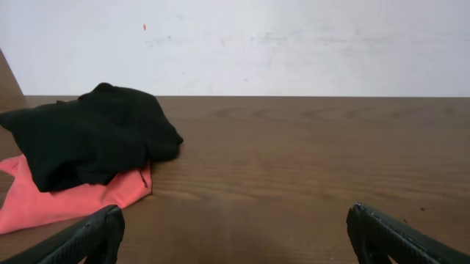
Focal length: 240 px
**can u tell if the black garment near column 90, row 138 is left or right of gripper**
left

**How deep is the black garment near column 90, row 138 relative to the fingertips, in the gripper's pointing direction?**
189 mm

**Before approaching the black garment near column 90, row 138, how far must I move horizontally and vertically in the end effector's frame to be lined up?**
left: 180 mm / down: 63 mm

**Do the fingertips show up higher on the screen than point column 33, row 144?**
no

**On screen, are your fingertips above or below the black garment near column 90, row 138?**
below

